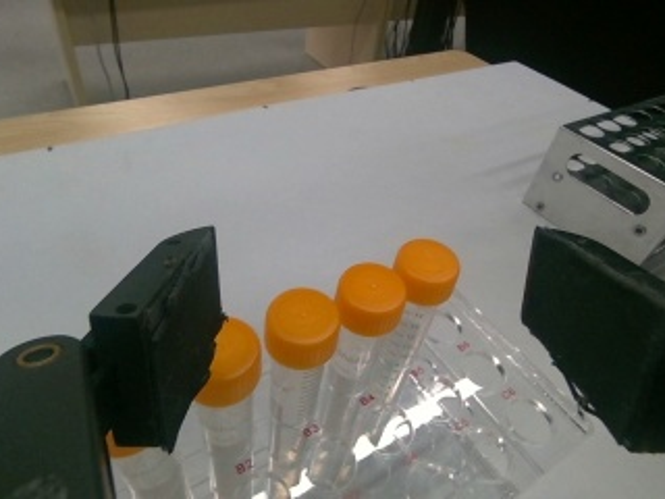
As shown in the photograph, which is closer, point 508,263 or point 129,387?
point 129,387

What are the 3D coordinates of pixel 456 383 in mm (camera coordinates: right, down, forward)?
(47, 51, 173)

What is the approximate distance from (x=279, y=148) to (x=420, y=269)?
0.292 meters

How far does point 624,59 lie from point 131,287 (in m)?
1.255

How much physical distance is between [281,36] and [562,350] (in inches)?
107.97

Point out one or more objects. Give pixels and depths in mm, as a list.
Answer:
- tubes (302, 325): 120 mm

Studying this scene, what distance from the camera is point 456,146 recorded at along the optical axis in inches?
17.68

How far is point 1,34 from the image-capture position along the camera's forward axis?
2.167 m

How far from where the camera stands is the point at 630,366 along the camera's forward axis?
72 millimetres

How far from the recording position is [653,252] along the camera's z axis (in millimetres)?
318

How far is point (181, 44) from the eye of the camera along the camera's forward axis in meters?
2.287

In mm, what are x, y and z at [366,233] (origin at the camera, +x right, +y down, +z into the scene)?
(25, -12, 337)

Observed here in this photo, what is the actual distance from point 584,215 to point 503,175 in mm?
90

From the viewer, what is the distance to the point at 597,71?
109.5cm

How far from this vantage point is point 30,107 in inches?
67.16

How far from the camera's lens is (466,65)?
66.3 centimetres

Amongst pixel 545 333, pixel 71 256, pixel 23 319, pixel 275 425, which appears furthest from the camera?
pixel 71 256

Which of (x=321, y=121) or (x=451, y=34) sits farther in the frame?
(x=451, y=34)
